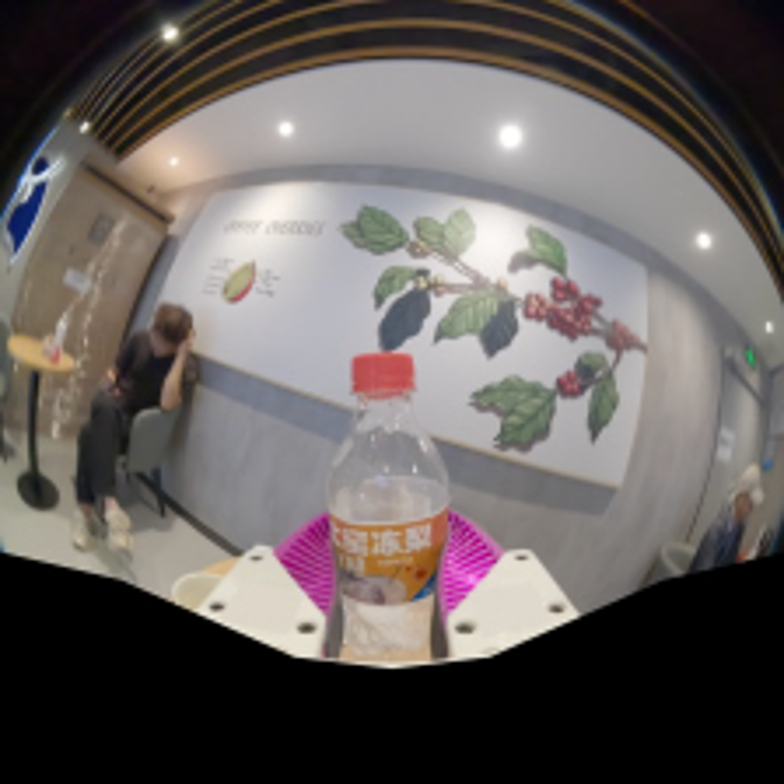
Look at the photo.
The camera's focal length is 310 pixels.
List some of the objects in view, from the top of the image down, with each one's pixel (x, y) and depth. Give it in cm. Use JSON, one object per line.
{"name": "coffee plant wall mural", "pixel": [442, 292], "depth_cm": 130.9}
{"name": "gray chair", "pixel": [152, 432], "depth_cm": 117.3}

